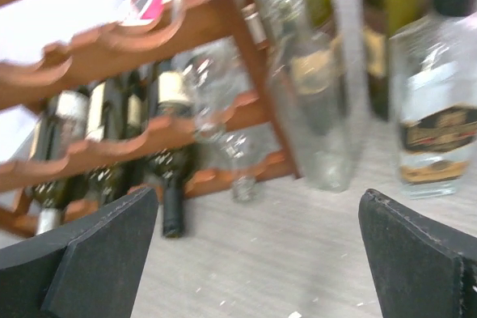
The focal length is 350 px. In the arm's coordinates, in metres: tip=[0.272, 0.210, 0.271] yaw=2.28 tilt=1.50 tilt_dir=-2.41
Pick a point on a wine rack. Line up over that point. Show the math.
Wine rack: pixel (110, 48)
Spot straight below the gripper: (333, 315)
Error right in the image: about -0.116 m
Error up in the image: about 0.147 m
Image right, in the arm's axes = (cos(yaw), sin(yaw)) = (cos(2.28), sin(2.28)) = (-0.651, 0.759)
Image up, in the arm's axes = (-sin(yaw), cos(yaw)) = (-0.759, -0.651)
Move = error right * image right + error up * image up = -0.116 * (-0.651, 0.759) + 0.147 * (-0.759, -0.651) = (-0.036, -0.184) m
New position = tip + move = (0.272, 0.210) + (-0.036, -0.184) = (0.236, 0.026) m
Length of the move = sqrt((-0.036)^2 + (-0.184)^2) = 0.187 m
Lined up before the move (within 0.02 m)? 0.187 >= 0.02, so no
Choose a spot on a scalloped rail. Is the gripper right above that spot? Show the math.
Scalloped rail: pixel (166, 133)
Spot straight below the gripper: (333, 315)
Error right in the image: about -0.129 m
Error up in the image: about 0.151 m
Image right, in the arm's axes = (cos(yaw), sin(yaw)) = (cos(2.28), sin(2.28)) = (-0.651, 0.759)
Image up, in the arm's axes = (-sin(yaw), cos(yaw)) = (-0.759, -0.651)
Move = error right * image right + error up * image up = -0.129 * (-0.651, 0.759) + 0.151 * (-0.759, -0.651) = (-0.031, -0.196) m
New position = tip + move = (0.272, 0.210) + (-0.031, -0.196) = (0.241, 0.014) m
Length of the move = sqrt((-0.031)^2 + (-0.196)^2) = 0.198 m
Lined up (within 0.02 m)? 0.198 >= 0.02, so no
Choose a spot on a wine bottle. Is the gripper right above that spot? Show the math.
Wine bottle: pixel (174, 162)
Spot straight below the gripper: (333, 315)
Error right in the image: about -0.174 m
Error up in the image: about 0.184 m
Image right, in the arm's axes = (cos(yaw), sin(yaw)) = (cos(2.28), sin(2.28)) = (-0.651, 0.759)
Image up, in the arm's axes = (-sin(yaw), cos(yaw)) = (-0.759, -0.651)
Move = error right * image right + error up * image up = -0.174 * (-0.651, 0.759) + 0.184 * (-0.759, -0.651) = (-0.026, -0.252) m
New position = tip + move = (0.272, 0.210) + (-0.026, -0.252) = (0.246, -0.042) m
Length of the move = sqrt((-0.026)^2 + (-0.252)^2) = 0.253 m
Lined up (within 0.02 m)? 0.253 >= 0.02, so no
